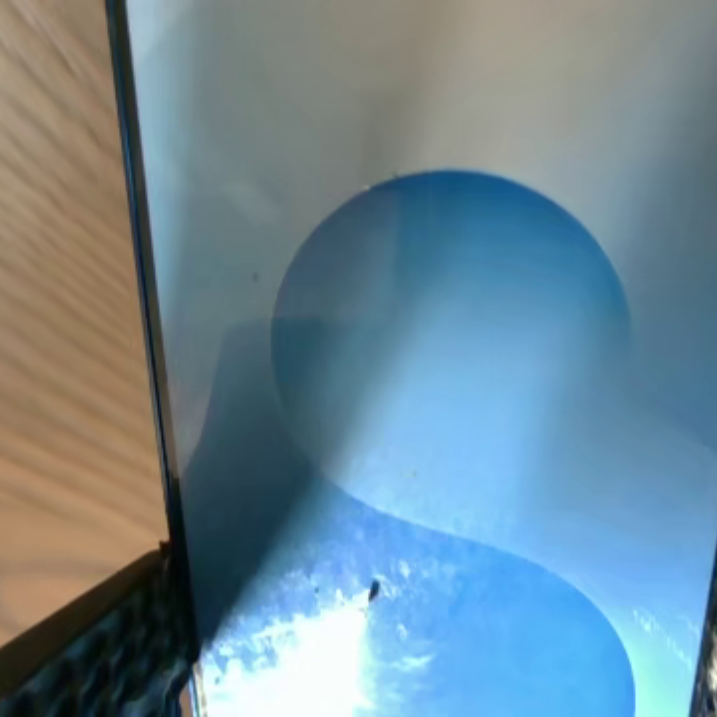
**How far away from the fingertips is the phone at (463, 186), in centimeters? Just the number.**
5.8

